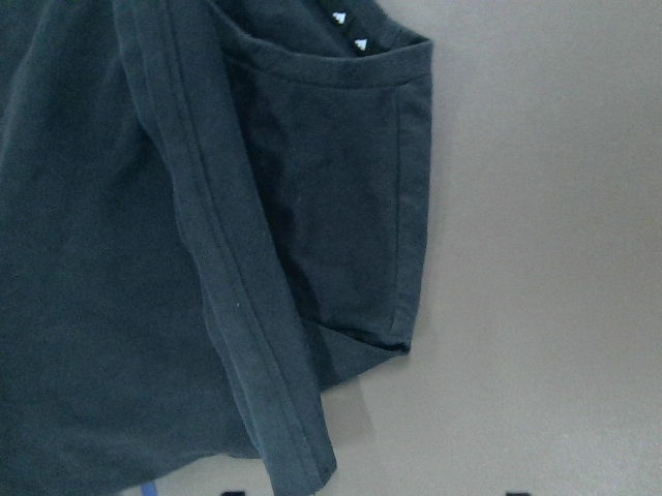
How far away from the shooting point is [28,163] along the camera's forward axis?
271 mm

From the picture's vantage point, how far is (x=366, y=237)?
243 mm

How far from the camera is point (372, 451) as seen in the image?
25.4cm

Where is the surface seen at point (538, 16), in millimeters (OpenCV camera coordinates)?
(101, -113, 234)

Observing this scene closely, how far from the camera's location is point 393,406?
251 mm

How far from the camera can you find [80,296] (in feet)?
0.875

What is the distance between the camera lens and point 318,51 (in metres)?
0.241

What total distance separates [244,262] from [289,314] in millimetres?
35

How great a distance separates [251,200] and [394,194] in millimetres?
73

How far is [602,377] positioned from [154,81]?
0.903ft

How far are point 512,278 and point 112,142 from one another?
0.225 metres

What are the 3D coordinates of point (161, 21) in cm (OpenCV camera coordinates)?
(-9.1, -12.0, 25.4)

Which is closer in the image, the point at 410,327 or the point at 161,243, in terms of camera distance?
the point at 410,327

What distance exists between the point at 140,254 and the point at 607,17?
26.7 centimetres

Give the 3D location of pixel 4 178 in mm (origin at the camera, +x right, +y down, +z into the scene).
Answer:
(-188, -39, 274)

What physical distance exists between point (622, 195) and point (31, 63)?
0.326m

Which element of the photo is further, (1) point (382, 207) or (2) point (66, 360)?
(2) point (66, 360)

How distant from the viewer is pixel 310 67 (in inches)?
9.56

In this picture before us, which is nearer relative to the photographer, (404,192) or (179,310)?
(404,192)

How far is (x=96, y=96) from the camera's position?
267 mm

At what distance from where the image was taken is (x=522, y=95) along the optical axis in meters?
0.236
